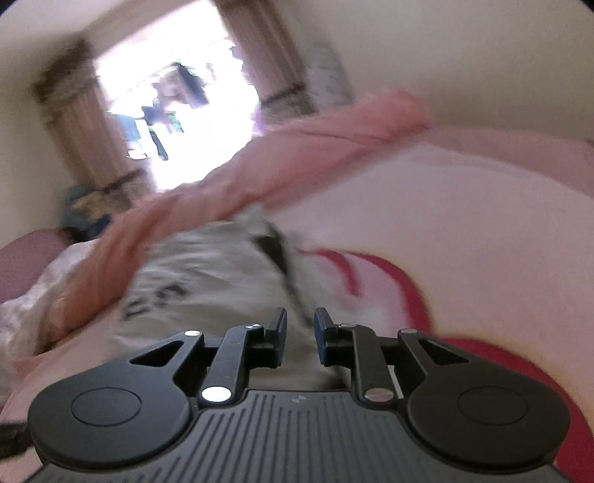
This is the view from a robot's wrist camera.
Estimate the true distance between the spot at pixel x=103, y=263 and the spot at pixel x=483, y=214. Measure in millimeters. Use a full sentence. A straight line from the spot at pixel x=103, y=263 to the spot at pixel x=483, y=214 would be 827 millimeters long.
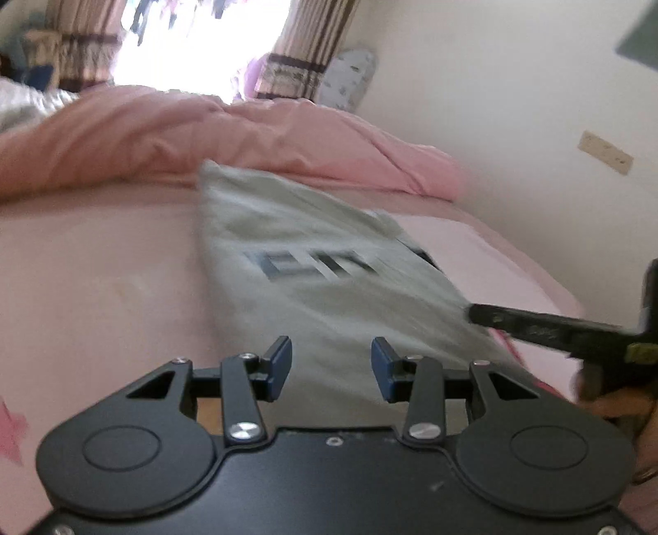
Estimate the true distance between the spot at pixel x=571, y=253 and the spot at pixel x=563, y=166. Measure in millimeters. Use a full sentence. A straight line from the spot at pixel x=571, y=253 to the spot at pixel x=563, y=166 would be 375 millimeters long.
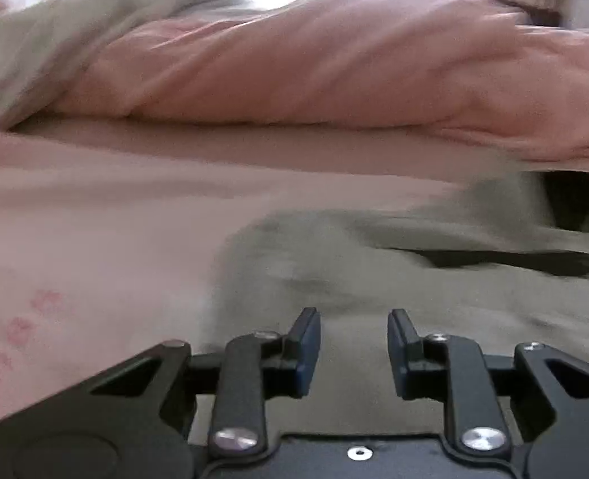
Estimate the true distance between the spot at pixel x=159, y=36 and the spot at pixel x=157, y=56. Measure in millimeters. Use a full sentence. A straight line from the spot at pixel x=159, y=36 to the spot at pixel x=157, y=56 would be 32 millimeters long.
